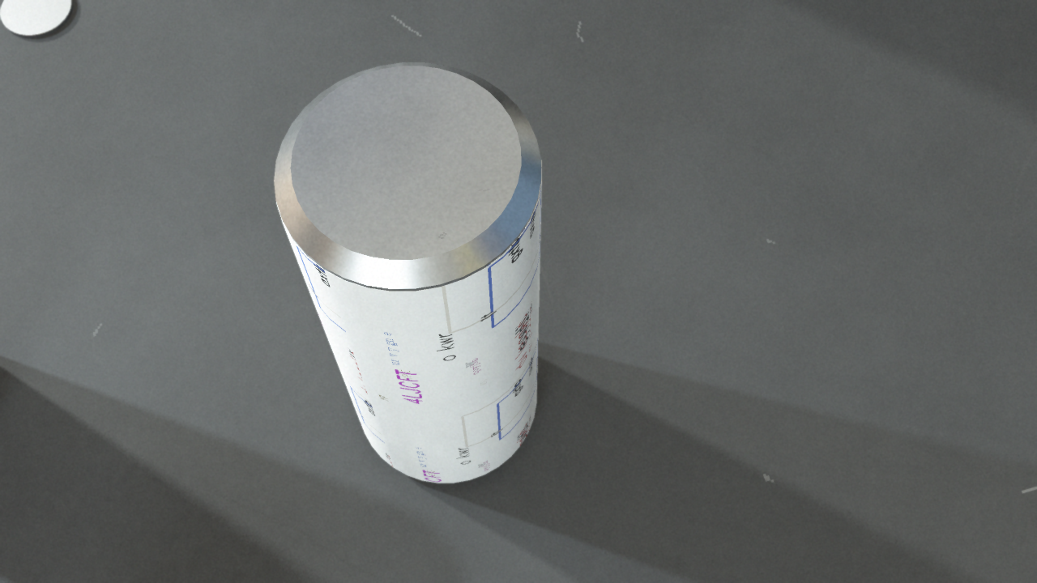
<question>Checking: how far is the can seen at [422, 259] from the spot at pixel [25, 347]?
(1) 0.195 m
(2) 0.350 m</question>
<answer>(1)</answer>
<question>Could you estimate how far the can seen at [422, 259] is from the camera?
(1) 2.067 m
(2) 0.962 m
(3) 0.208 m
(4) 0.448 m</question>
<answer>(3)</answer>
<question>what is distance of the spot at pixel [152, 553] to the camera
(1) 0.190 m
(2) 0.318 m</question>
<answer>(2)</answer>
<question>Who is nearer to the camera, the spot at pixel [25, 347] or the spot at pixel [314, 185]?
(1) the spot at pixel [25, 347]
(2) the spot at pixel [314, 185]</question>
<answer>(2)</answer>
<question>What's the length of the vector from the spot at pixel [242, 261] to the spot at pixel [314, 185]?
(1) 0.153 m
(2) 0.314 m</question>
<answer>(1)</answer>
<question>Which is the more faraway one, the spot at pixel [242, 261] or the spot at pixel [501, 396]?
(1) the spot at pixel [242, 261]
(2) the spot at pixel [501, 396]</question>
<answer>(1)</answer>
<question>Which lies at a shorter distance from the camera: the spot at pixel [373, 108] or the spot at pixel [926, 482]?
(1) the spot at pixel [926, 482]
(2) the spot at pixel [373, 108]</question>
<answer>(2)</answer>
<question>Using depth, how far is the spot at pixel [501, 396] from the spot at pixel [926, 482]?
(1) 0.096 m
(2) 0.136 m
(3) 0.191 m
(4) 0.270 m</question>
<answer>(2)</answer>
